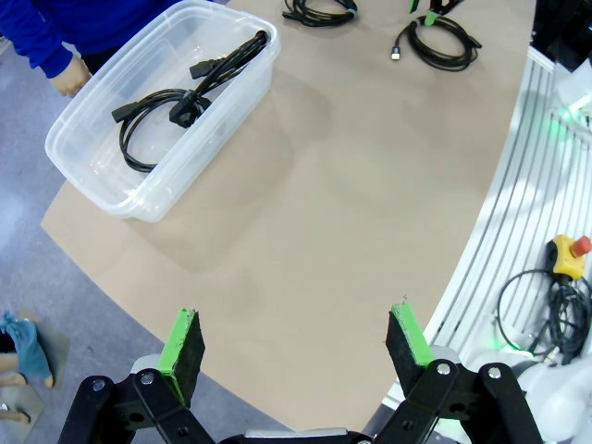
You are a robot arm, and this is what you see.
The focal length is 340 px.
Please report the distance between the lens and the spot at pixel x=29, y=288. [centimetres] around 132.1 centimetres
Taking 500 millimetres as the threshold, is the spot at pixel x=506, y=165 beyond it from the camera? yes
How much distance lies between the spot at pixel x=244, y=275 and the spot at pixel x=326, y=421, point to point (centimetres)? around 22.2 centimetres
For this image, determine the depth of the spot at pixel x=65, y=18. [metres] around 0.538 metres
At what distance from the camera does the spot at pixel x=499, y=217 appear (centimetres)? around 60.5 centimetres
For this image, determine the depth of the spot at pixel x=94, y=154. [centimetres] around 45.9 centimetres
